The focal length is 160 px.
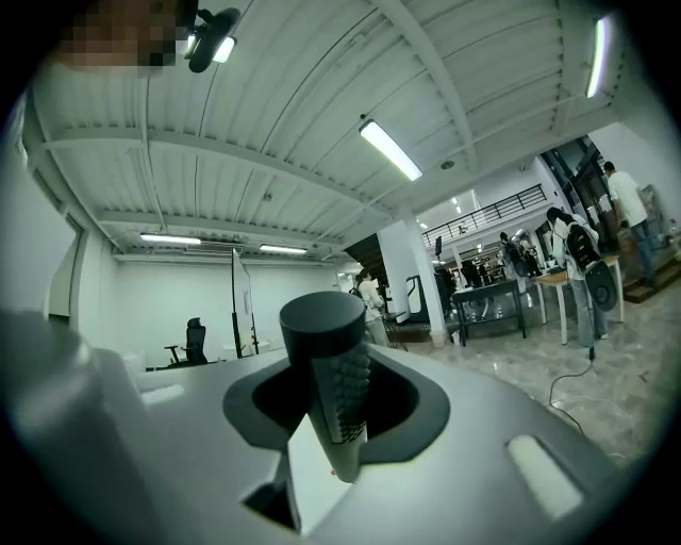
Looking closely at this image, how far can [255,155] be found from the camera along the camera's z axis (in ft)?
4.936

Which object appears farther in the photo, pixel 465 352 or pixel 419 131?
pixel 465 352

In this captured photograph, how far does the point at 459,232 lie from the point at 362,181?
6638 millimetres

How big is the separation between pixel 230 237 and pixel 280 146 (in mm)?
2629

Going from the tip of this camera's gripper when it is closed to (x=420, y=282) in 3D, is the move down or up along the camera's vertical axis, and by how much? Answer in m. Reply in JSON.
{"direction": "down", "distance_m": 0.272}

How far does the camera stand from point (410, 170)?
1839 mm

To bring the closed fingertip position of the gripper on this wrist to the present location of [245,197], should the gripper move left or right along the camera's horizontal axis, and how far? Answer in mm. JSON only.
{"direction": "left", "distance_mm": 1489}

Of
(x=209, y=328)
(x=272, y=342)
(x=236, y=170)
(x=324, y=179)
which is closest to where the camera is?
(x=236, y=170)

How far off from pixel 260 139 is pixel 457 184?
3159 mm

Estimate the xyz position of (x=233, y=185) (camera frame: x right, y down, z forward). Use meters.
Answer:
(-1.532, -1.178, 1.924)

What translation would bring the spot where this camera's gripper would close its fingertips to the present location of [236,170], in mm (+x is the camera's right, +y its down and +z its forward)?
(-1337, -1313, 1593)

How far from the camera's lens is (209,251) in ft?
10.298

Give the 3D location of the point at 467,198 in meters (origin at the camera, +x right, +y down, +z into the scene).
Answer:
(5.601, -3.036, 5.667)

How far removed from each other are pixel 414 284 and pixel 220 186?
158.23 inches

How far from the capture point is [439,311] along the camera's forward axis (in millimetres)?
2606

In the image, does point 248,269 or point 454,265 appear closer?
point 248,269

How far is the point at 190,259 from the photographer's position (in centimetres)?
303.6

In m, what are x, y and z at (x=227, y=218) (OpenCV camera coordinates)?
(-2.108, -0.913, 2.584)

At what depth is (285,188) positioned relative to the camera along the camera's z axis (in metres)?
2.273

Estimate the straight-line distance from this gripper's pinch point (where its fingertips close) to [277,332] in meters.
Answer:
4.835

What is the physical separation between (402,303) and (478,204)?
20.743 ft

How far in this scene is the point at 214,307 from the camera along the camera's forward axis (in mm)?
3360

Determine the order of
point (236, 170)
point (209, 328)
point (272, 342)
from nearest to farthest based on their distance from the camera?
point (236, 170), point (209, 328), point (272, 342)

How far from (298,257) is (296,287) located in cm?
97.7

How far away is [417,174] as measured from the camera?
6.237 ft

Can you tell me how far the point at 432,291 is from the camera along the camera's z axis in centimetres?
269.4

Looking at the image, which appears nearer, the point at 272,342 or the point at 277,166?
the point at 277,166
